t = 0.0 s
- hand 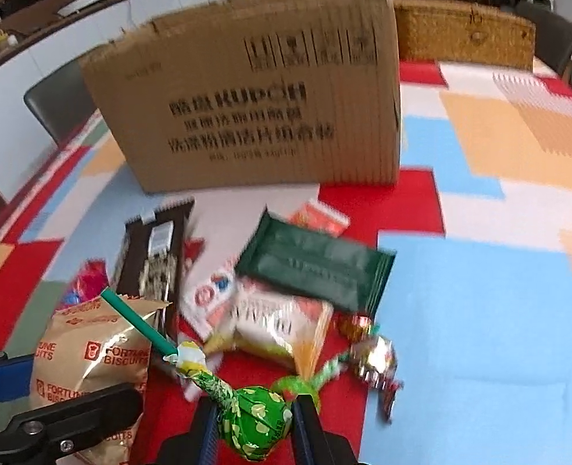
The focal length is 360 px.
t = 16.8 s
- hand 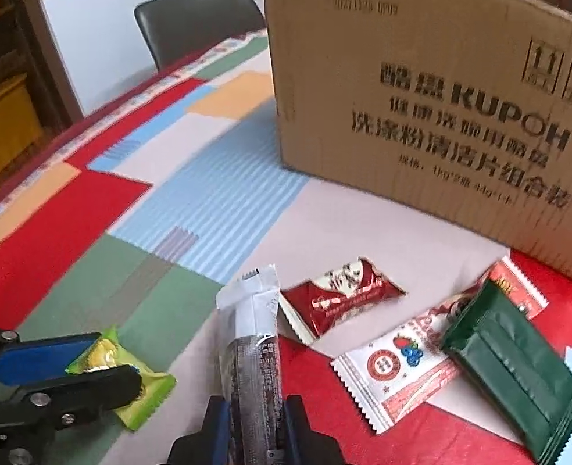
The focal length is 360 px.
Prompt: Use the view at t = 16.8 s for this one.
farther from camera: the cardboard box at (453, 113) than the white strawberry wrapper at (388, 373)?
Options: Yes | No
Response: Yes

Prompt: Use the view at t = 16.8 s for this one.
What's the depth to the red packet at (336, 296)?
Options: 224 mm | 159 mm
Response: 159 mm

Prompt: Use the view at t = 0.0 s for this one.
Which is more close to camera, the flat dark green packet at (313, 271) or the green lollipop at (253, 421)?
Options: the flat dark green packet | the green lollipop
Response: the green lollipop

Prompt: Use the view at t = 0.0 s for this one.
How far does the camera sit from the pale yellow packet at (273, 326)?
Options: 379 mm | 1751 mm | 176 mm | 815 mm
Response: 176 mm

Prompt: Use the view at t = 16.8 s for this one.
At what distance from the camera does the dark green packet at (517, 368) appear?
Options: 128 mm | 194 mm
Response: 128 mm

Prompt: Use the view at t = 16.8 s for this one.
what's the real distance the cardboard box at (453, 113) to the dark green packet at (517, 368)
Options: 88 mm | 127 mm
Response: 127 mm

